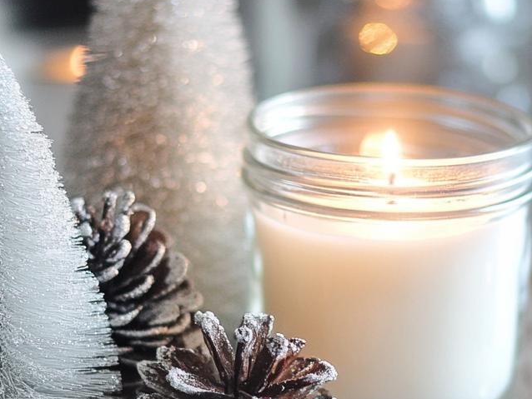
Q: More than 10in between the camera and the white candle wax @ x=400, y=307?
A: yep
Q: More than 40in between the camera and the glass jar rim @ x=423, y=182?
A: nope
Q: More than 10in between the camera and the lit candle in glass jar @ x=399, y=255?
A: yep
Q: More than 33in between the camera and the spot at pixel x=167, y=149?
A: nope
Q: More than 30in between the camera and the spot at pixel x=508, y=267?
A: nope
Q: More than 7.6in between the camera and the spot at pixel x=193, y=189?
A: yep
